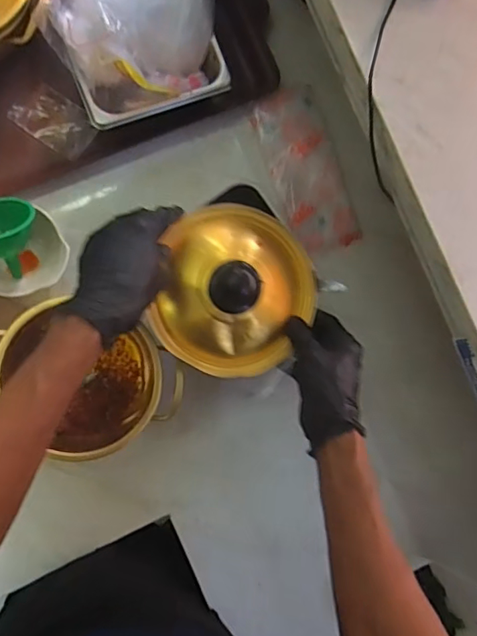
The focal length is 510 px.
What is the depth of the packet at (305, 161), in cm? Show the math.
Opposite edges: (277, 91), (333, 248)
Actual span ≈ 21.8 cm
Apparent span = √((333 - 277)² + (248 - 91)²) = 167 px
Distance = focal length · actual span / apparent span = 510 · 21.8 / 167 = 66.6 cm
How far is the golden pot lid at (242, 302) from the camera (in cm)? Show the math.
Opposite edges: (231, 203), (231, 379)
Actual span ≈ 17.9 cm
Apparent span = 379 - 203 = 176 px
Distance = focal length · actual span / apparent span = 510 · 17.9 / 176 = 51.9 cm
